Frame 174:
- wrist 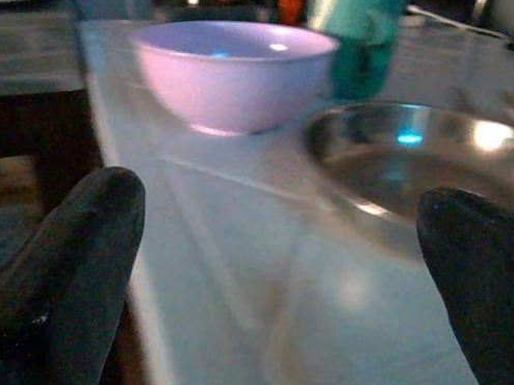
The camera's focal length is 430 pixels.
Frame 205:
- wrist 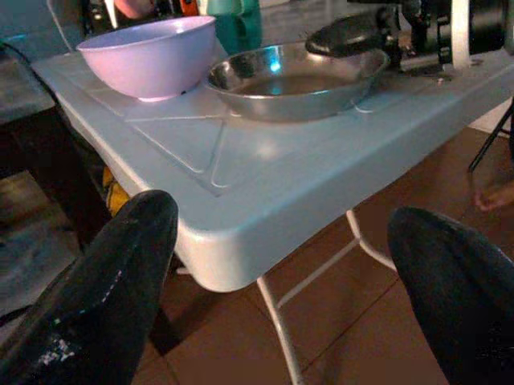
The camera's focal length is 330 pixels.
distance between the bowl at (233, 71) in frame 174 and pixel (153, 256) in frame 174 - 0.119 m
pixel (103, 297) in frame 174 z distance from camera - 0.075 m
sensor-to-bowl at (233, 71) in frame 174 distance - 0.250 m
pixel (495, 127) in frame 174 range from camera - 0.273 m
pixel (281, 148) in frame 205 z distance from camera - 0.229 m
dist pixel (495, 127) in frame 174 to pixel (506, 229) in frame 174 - 0.232 m
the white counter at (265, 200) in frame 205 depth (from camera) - 0.184 m
